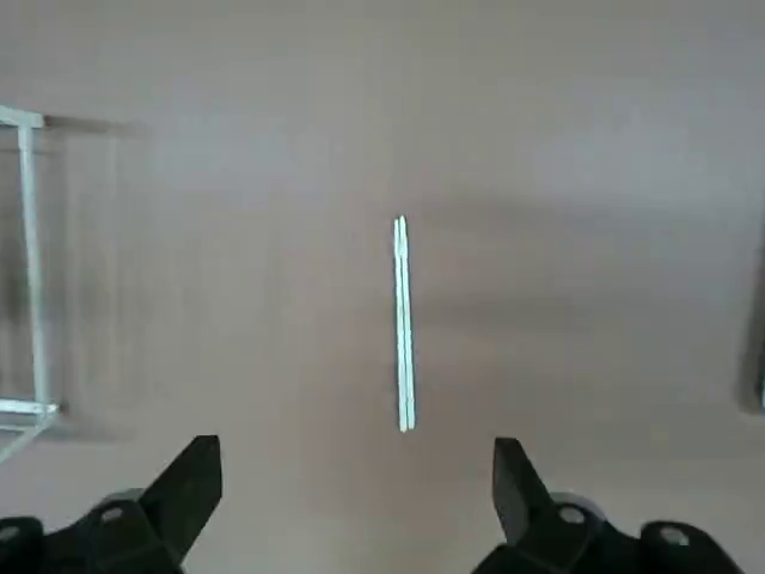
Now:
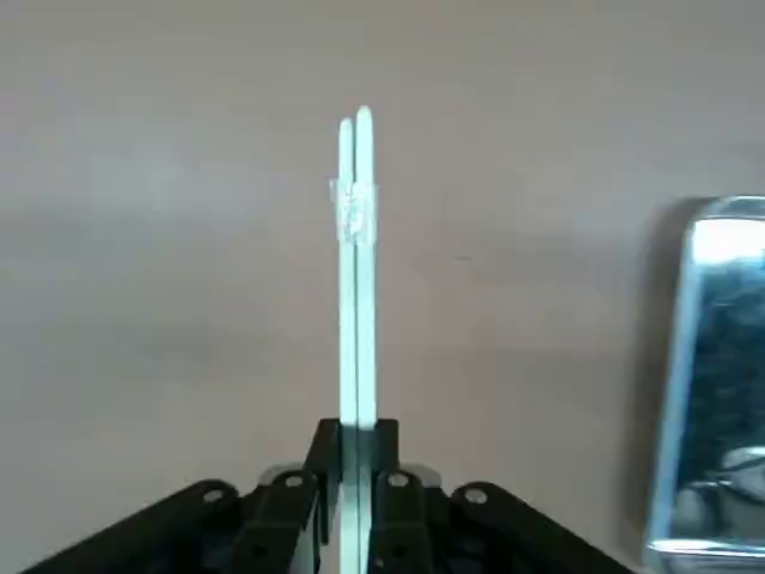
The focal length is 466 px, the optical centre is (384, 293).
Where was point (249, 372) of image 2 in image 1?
[507, 301]
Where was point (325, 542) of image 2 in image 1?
on the gripper
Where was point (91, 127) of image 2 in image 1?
[411, 137]
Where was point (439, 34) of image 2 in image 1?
[649, 72]
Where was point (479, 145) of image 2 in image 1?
[670, 146]
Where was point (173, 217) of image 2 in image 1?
[464, 197]
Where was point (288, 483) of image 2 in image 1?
on the gripper
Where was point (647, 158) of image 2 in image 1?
out of view
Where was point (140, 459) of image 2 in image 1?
[427, 364]
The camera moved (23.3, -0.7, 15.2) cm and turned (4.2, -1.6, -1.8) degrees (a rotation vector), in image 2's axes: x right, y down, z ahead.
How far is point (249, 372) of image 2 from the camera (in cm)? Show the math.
In image 1: (507, 301)
Lens distortion: small
Without the rotation = (507, 301) rotated by (-4.2, 1.6, 1.8) degrees = (521, 340)
Shift in x = 521 - 249 = 272 px
Pixels from centre = 521 - 384 = 137 px
Depth = (focal length * move right - pixels from centre * move ahead) / shift = (466 * 23.3 - 137 * 15.2) / 272 = (10857.8 - 2082.4) / 272 = 8775.4 / 272 = 32.3 cm
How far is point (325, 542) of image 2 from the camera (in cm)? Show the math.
In image 1: it moves with the camera, so can't triangulate
Depth by eye ~ 12.2 cm
